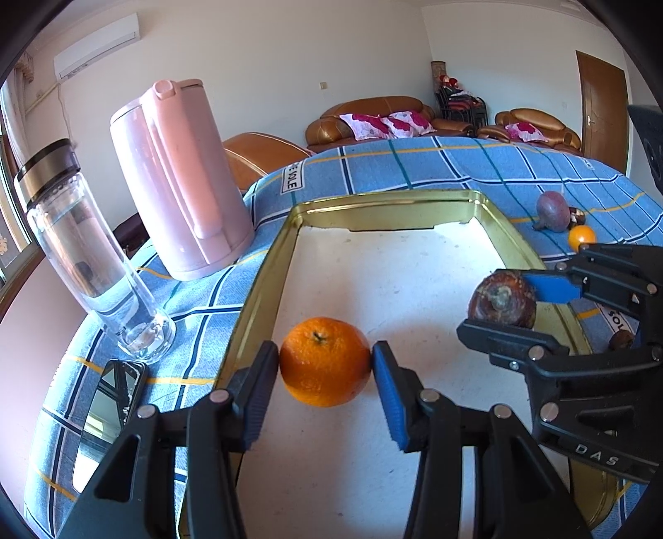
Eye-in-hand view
I'd like to know the distance between the spot at (x=502, y=297) and the blue checked tablecloth at (x=477, y=166). Use centimeters.
=> 30.2 centimetres
What is the depth value of the orange at (x=325, y=361) (centimeters)?
=> 10.5 centimetres
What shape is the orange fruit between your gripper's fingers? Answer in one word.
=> Round
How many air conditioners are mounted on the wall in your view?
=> Just one
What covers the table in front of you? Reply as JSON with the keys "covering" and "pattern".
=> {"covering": "tablecloth", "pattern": "checked"}
The pink kettle at (x=182, y=178) and the gold-rimmed tray at (x=265, y=274): distance (centimeters)?
=> 10.9 centimetres
If I'm looking through this camera, how far away is the spot at (x=502, y=297) (centimeters)?
=> 10.6 centimetres
